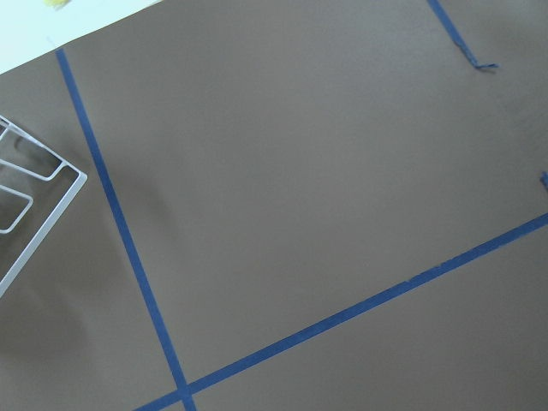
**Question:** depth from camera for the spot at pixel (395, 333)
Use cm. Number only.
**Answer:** 37

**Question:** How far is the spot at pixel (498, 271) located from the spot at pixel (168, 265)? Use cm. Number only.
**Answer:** 32

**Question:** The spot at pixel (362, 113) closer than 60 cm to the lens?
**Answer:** Yes.

